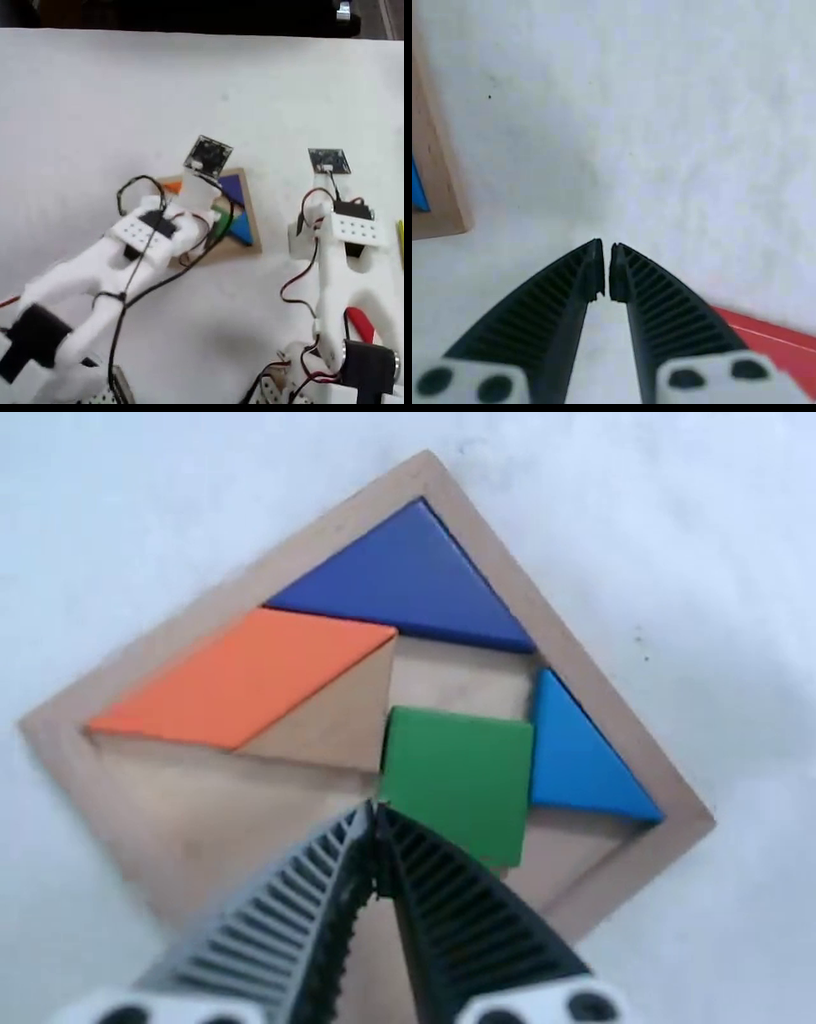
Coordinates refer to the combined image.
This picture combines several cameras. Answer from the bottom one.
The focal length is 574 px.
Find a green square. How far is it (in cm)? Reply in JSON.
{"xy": [461, 777], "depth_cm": 13.6}
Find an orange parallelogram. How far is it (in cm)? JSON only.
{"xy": [241, 673], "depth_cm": 13.5}
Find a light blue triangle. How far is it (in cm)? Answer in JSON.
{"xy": [574, 762], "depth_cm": 14.0}
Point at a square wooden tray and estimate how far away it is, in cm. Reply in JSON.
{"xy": [561, 656], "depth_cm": 14.4}
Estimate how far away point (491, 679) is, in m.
0.148
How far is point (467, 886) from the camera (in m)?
0.101
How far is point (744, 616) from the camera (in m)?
0.158
